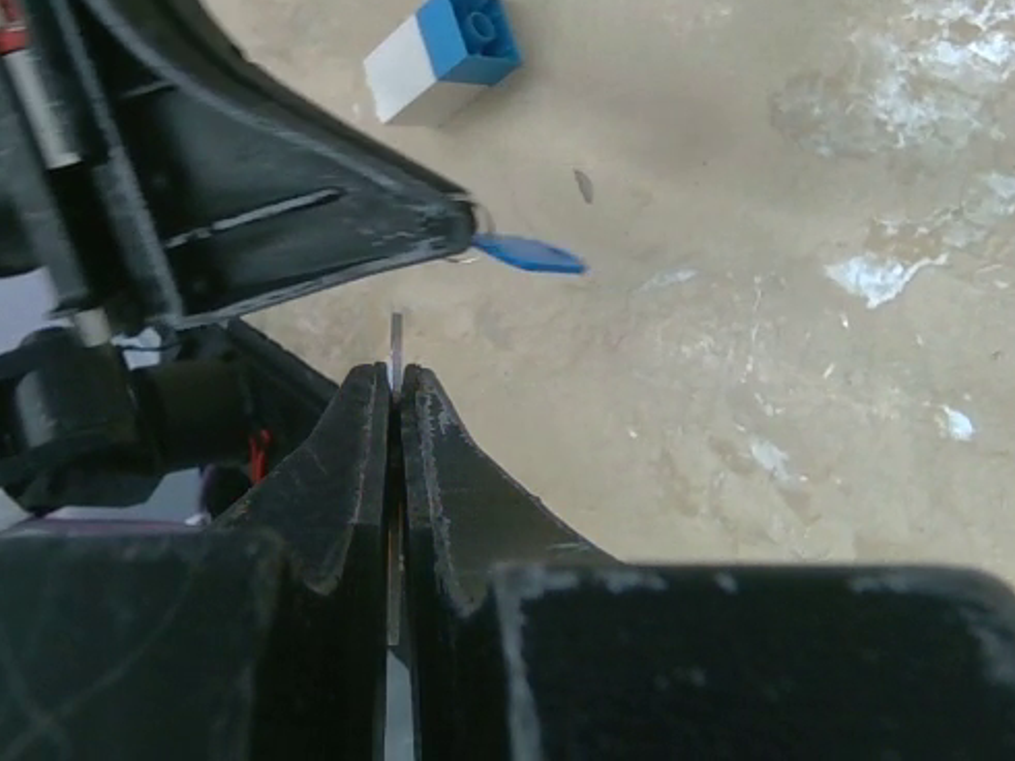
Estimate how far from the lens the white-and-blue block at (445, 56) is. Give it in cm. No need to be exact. 36
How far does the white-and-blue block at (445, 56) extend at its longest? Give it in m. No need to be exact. 0.07
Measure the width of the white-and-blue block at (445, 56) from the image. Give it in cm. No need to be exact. 4
